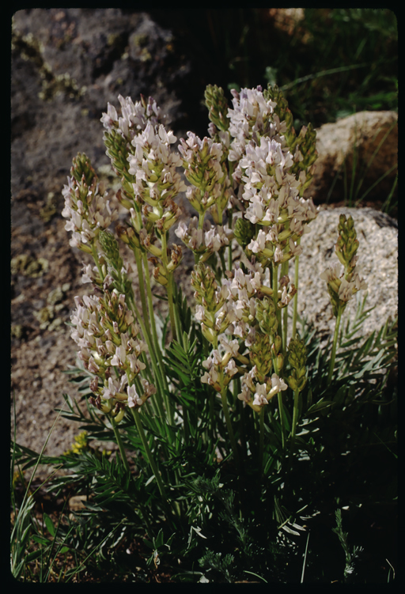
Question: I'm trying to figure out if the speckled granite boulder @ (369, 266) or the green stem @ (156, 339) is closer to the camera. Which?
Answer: The green stem is nearer.

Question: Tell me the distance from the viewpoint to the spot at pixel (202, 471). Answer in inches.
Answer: About 13.4in from the camera.

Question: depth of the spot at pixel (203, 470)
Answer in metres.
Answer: 0.341m or so.

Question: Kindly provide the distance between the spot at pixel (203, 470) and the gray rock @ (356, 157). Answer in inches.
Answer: About 12.2in, straight-line.

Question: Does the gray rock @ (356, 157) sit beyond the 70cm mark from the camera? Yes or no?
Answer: no

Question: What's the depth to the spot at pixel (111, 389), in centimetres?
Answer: I'd say 30.0cm.

